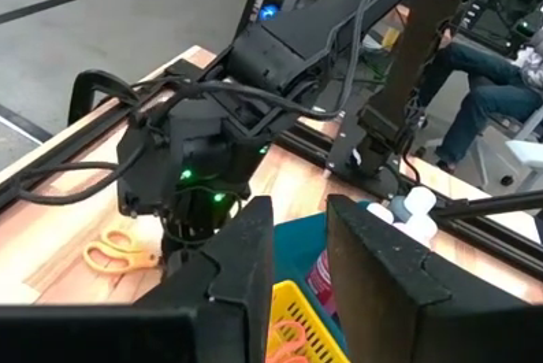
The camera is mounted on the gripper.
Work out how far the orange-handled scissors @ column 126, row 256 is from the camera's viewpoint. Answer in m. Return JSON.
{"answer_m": 0.481}
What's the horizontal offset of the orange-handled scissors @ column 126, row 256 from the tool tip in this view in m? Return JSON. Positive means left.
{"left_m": 0.161}
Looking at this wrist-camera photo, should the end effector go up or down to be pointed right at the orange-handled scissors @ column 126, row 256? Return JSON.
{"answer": "down"}
